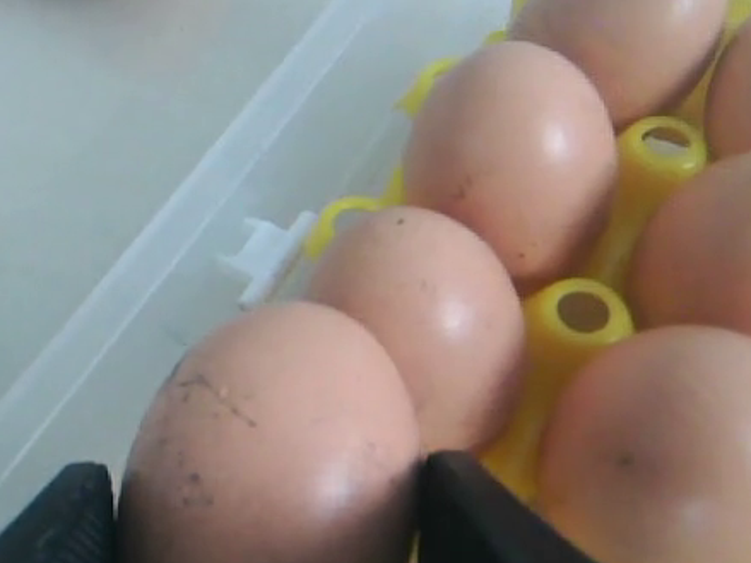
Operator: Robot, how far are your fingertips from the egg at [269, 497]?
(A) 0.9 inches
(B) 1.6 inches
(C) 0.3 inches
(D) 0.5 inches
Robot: A
